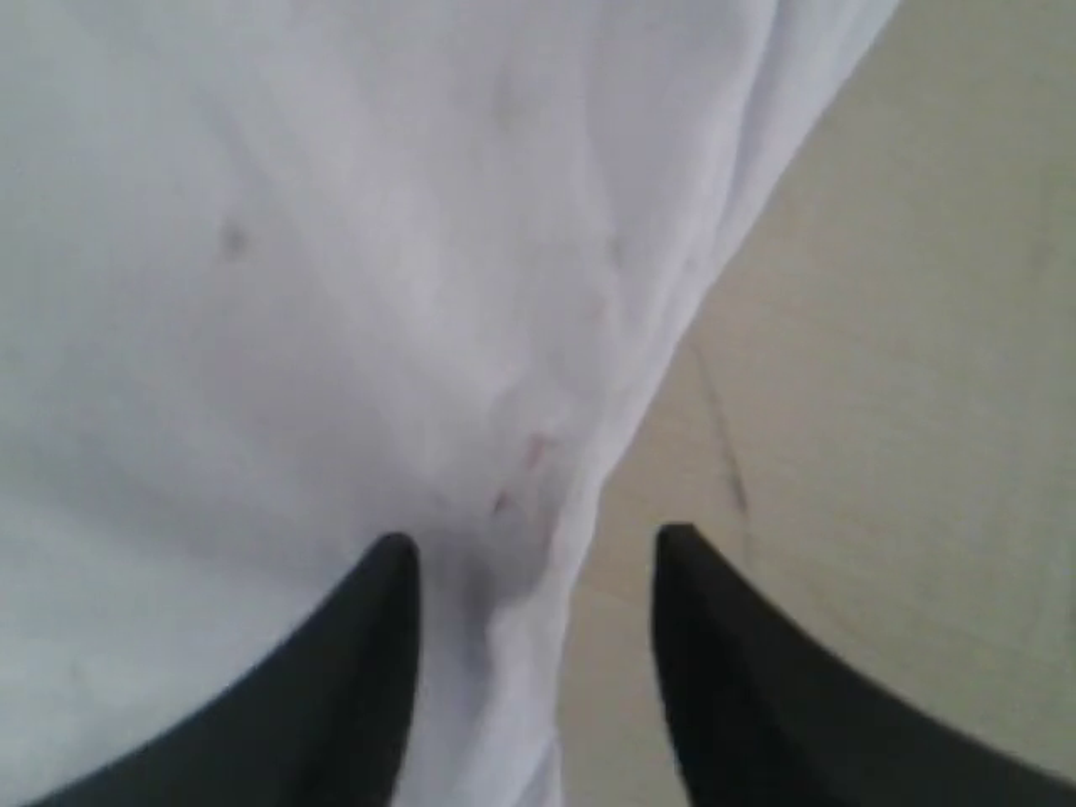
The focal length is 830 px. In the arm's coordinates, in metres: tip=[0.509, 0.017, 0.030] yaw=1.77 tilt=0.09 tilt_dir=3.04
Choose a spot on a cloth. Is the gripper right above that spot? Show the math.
Cloth: pixel (360, 268)
Where the gripper would land: (538, 519)
Gap right in the image ≈ -0.030 m
Gap up in the image ≈ 0.044 m
Image right, in the arm's axes = (cos(yaw), sin(yaw)) = (cos(1.77), sin(1.77)) = (-0.198, 0.980)
Image up, in the arm's axes = (-sin(yaw), cos(yaw)) = (-0.980, -0.198)
Move = gap right × image right + gap up × image up = -0.030 × (-0.198, 0.980) + 0.044 × (-0.980, -0.198) = (-0.037, -0.038) m
New position = tip + move = (0.509, 0.017) + (-0.037, -0.038) = (0.472, -0.021) m
Length of the move = √((-0.037)² + (-0.038)²) = 0.053 m
Lined up (within 0.02 m)? 0.053 ≥ 0.02, so no
